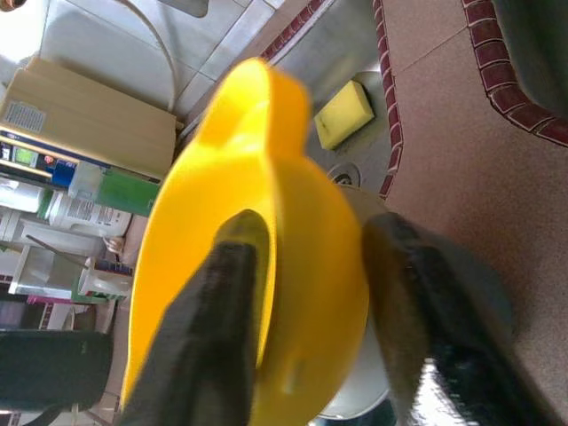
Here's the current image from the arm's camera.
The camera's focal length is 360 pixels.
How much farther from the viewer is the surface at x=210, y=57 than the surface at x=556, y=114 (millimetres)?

Around 429 millimeters, I think.

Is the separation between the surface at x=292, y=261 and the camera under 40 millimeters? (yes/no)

no

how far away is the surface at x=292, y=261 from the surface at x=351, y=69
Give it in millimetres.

I get 501 millimeters.

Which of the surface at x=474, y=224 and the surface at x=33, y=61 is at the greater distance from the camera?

I think the surface at x=33, y=61.

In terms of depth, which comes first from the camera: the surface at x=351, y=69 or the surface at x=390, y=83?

The surface at x=390, y=83 is closer.

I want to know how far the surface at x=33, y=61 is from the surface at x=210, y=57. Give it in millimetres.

Close to 297 millimeters.

